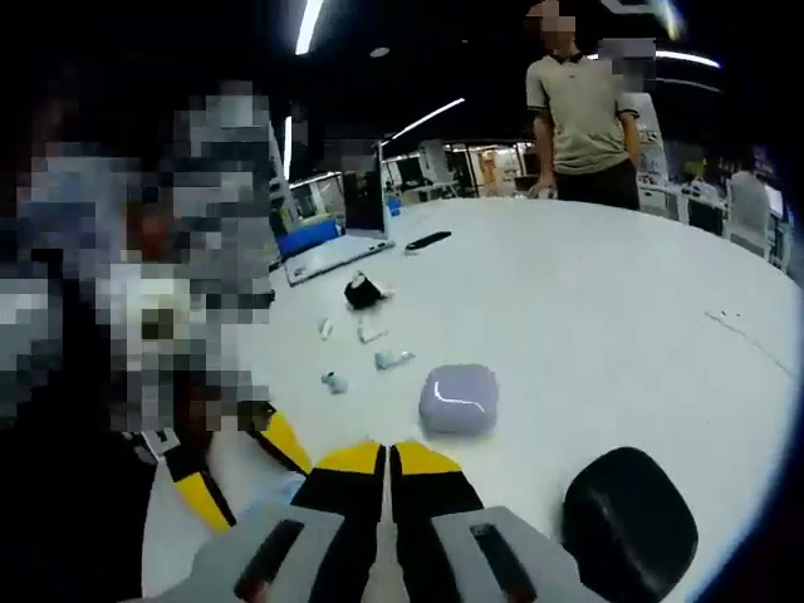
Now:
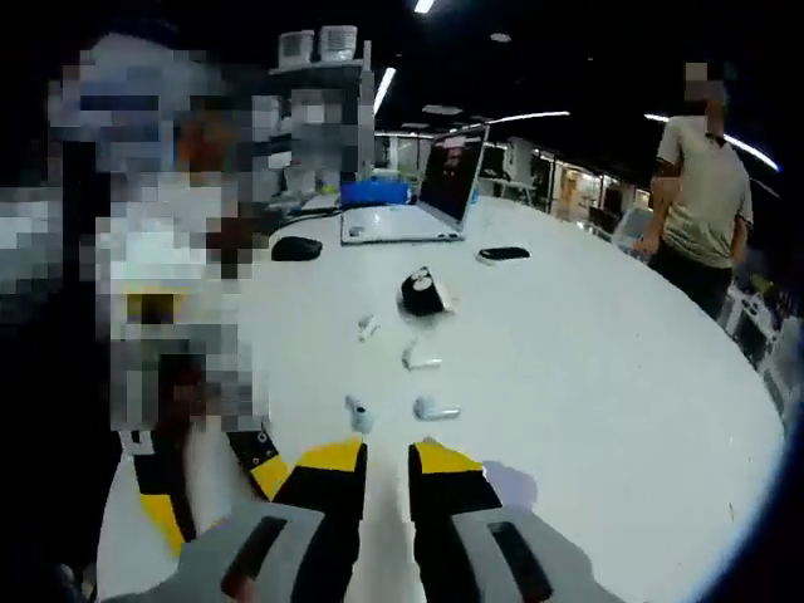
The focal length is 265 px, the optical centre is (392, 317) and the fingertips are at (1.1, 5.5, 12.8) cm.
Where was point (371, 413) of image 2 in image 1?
[342, 378]
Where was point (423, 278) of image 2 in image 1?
[358, 277]
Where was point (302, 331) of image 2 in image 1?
[276, 351]
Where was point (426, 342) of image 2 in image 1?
[374, 324]
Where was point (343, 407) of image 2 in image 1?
[321, 383]
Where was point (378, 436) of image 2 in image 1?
[354, 395]
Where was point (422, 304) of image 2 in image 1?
[363, 298]
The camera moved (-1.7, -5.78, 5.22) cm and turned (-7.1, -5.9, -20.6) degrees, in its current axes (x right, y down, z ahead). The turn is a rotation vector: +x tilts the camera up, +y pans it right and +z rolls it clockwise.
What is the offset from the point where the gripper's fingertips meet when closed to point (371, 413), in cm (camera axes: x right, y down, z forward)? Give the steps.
Match in image 1: (342, 378)
Lens distortion: small
With the camera's turn undone = (342, 378) rotated by (7.1, 5.9, 20.6) degrees = (358, 328)
Shift in y = 328 - 413 = -85 px
Pixels from centre = 328 - 317 = 11 px
Depth = (focal length * move down - pixels from centre * move ahead) / shift = (265 * (-5.78) - 11 * 5.22) / (-85) = (-1531.7 - 57.42) / (-85) = -1589.12 / (-85) = 18.7 cm
Right of the camera ≈ -1.6 cm
Down from the camera ≈ 7.1 cm
Offset = (right, down, depth) - fingertips = (-1.6, 7.1, 18.7) - (1.1, 5.5, 12.8) = (-2.7, 1.6, 5.9) cm
Would closing now pinch that exact spot? no
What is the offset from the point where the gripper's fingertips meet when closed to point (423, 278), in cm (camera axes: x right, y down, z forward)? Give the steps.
Match in image 1: (358, 277)
Lens distortion: small
With the camera's turn undone = (358, 277) rotated by (7.1, 5.9, 20.6) degrees = (407, 239)
Shift in y = 239 - 278 = -39 px
Pixels from centre = 239 - 317 = -78 px
Depth = (focal length * move down - pixels from centre * move ahead) / shift = (265 * (-5.78) - (-78) * 5.22) / (-39) = (-1531.7 - (-407.16)) / (-39) = -1124.54 / (-39) = 28.8 cm
Right of the camera ≈ 3.5 cm
Down from the camera ≈ -4.4 cm
Offset = (right, down, depth) - fingertips = (3.5, -4.4, 28.8) - (1.1, 5.5, 12.8) = (2.4, -9.9, 16.0) cm
Would closing now pinch that exact spot? no
